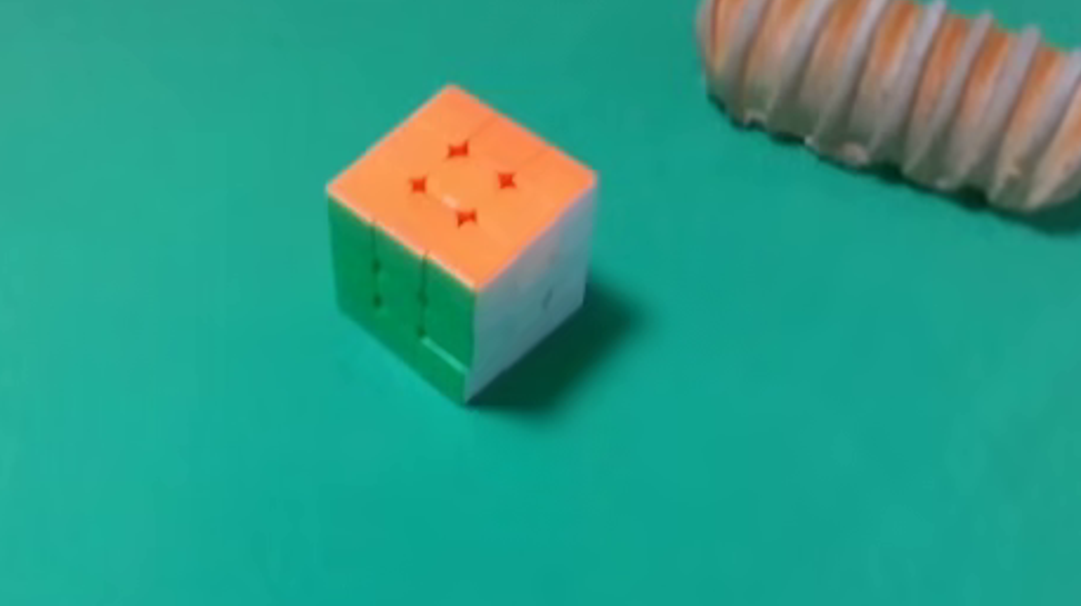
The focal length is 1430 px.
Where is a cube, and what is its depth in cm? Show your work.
Location: (459, 236)
Edge pixels: (362, 325), (563, 153)
Size in the image = √((563 - 362)² + (325 - 153)²) = 265 px
Physical size ≈ 8.0 cm
Depth = focal length × physical size / size in the image = 1430 × 8.0 / 265 = 43.2 cm
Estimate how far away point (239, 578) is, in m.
0.403
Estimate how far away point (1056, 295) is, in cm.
46.8
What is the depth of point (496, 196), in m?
0.405
